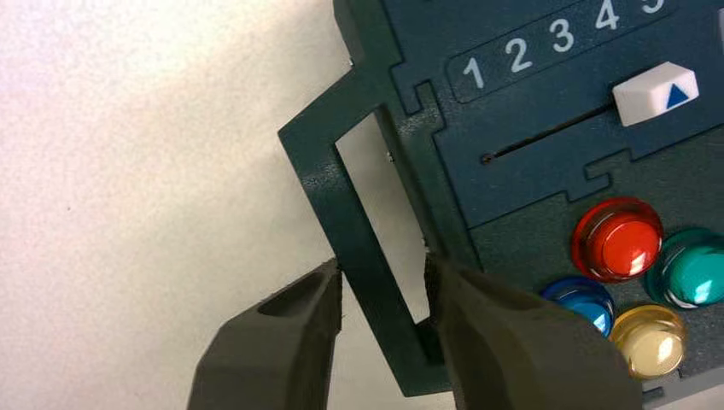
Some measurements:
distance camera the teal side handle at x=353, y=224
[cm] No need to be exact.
13
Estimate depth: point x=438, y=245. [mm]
135
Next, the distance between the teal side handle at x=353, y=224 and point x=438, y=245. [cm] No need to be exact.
3
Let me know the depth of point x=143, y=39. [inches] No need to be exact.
8
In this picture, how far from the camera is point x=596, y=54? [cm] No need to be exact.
12
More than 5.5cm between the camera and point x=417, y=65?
Yep
